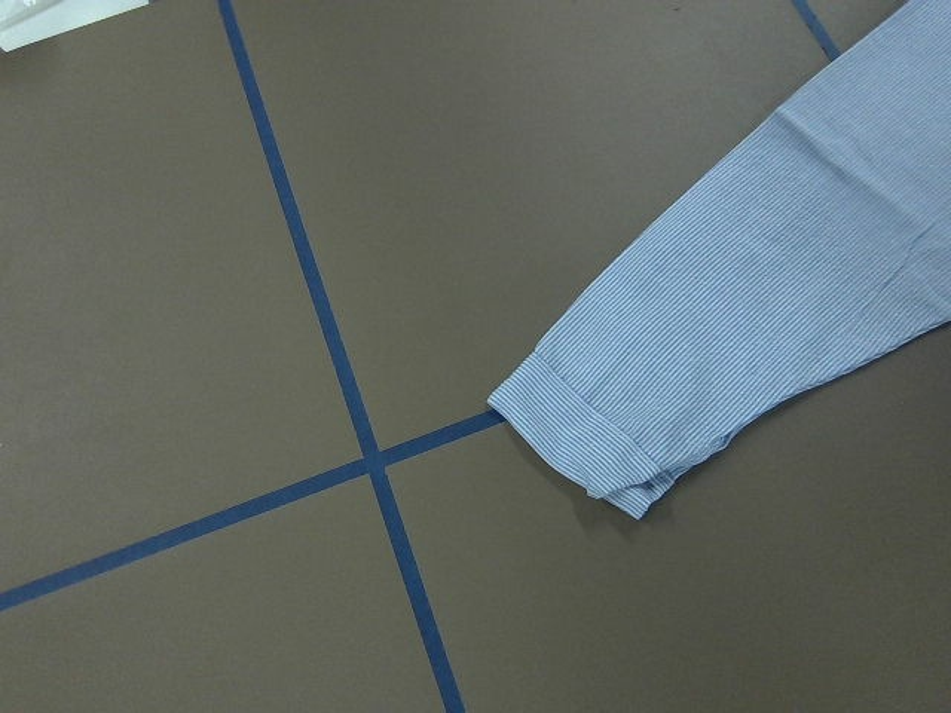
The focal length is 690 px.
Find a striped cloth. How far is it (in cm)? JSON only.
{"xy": [800, 263], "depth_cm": 44.8}
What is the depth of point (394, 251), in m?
0.461
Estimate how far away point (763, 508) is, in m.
0.406
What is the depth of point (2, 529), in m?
0.417
